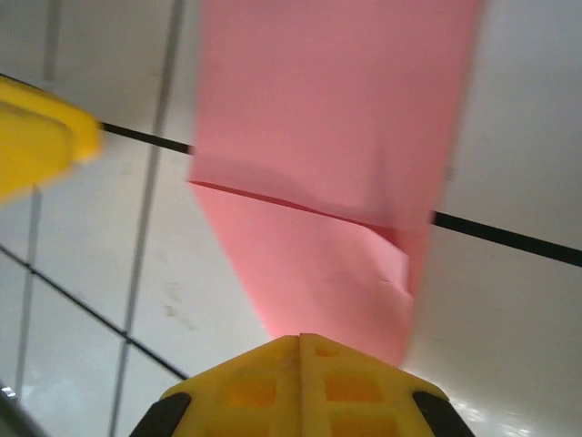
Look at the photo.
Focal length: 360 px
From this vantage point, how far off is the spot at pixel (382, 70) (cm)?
11.1 cm
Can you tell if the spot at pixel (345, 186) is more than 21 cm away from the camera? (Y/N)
N
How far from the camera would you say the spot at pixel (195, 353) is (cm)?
15.8 cm
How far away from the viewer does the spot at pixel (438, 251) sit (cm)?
10.6 cm
